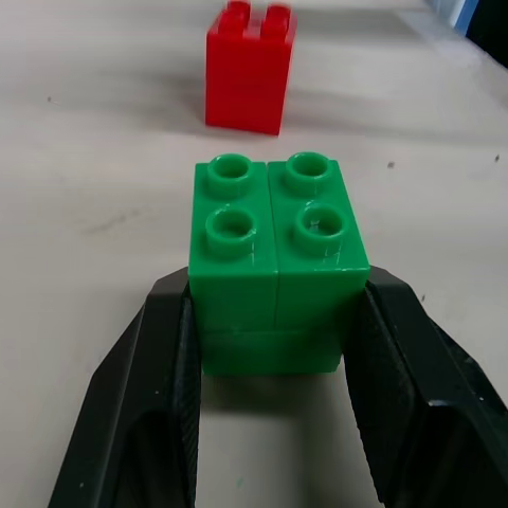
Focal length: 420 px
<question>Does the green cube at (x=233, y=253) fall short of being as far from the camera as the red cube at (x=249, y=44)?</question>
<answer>yes</answer>
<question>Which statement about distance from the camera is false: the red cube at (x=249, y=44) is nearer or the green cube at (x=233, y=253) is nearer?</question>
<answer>the red cube is nearer</answer>
